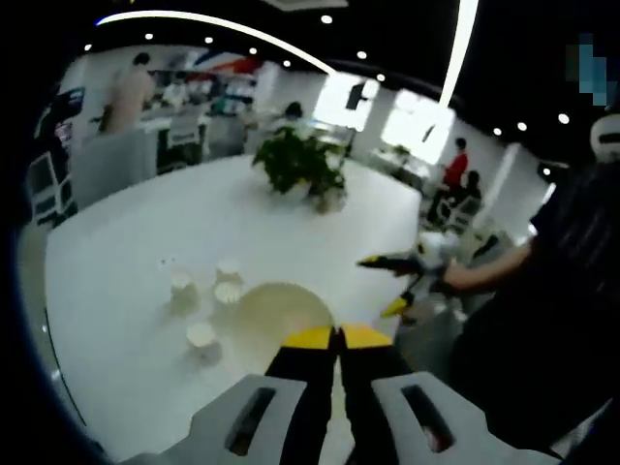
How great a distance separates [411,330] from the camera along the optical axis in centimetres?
45.6

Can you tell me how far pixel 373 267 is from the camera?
1.450 feet

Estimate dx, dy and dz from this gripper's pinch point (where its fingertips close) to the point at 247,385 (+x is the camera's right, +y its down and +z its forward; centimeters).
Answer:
(-2.7, 0.0, -7.1)

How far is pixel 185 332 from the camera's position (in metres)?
0.308

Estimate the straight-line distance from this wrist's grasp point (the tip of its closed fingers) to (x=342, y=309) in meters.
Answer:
0.400

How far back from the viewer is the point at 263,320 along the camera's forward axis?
0.372 feet

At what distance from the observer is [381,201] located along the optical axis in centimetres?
126.0

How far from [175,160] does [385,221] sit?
2.865 meters

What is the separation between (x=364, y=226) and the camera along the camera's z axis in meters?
0.907

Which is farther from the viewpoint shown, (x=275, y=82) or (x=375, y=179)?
(x=275, y=82)

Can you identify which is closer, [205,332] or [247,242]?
[205,332]

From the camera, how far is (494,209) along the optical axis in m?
3.705

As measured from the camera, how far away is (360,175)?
160.8cm

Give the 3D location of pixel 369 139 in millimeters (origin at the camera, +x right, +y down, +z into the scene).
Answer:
(1005, -2667, 5071)

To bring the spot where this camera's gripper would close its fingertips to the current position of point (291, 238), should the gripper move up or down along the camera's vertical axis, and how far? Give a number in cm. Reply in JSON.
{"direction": "up", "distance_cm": 5.0}

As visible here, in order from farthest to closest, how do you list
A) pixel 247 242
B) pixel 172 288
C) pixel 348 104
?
pixel 348 104, pixel 247 242, pixel 172 288

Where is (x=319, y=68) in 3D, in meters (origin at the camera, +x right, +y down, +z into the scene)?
(-0.390, -5.025, 4.541)

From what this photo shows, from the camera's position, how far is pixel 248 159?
1.195 meters

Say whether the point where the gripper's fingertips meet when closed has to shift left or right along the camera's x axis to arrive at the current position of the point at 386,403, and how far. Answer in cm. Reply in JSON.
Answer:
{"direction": "right", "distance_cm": 1.9}

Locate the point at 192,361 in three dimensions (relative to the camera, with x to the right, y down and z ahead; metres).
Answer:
(-0.263, 0.231, 0.269)

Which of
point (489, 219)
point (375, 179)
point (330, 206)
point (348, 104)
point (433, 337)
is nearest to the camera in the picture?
point (433, 337)

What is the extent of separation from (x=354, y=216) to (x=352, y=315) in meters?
0.546

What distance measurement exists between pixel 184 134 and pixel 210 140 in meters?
0.408

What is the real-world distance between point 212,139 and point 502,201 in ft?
18.777

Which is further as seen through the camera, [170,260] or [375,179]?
[375,179]

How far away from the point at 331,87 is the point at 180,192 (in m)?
5.721

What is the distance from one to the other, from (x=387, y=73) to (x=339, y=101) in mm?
1626
